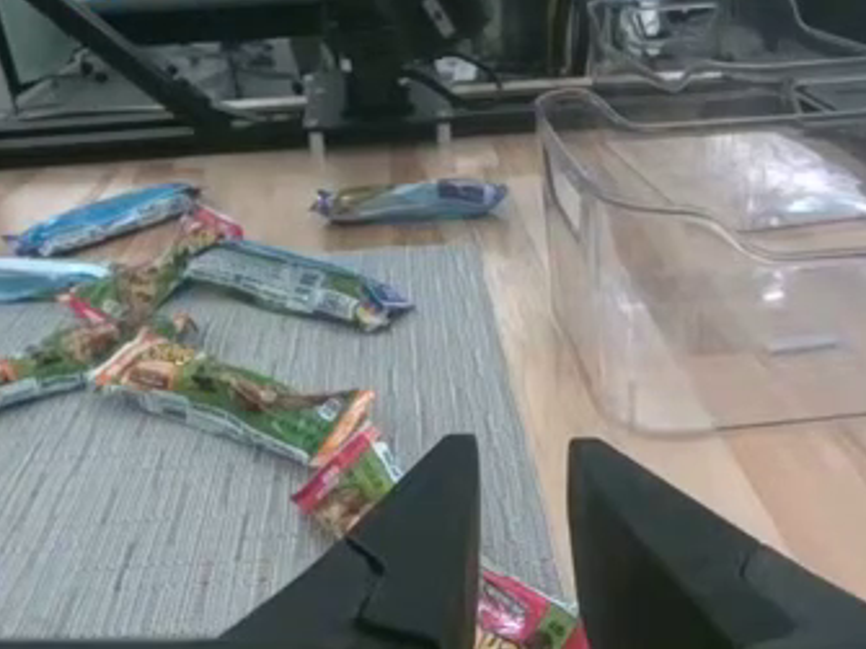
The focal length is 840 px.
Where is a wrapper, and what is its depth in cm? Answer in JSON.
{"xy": [445, 200], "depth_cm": 57.8}
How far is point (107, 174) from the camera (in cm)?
68.1
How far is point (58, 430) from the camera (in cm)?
37.1
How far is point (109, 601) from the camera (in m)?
0.284
